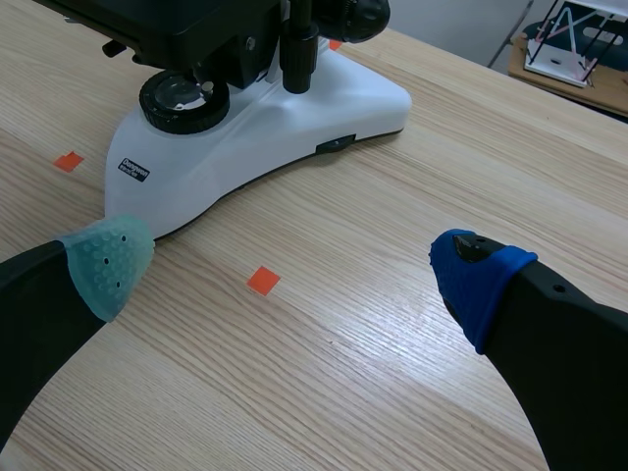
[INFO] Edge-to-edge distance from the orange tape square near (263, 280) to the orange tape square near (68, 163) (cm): 19.2 cm
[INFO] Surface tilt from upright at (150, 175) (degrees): 65 degrees
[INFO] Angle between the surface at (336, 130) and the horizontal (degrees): 86 degrees
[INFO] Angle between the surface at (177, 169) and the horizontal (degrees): 31 degrees
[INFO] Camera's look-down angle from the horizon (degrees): 58 degrees
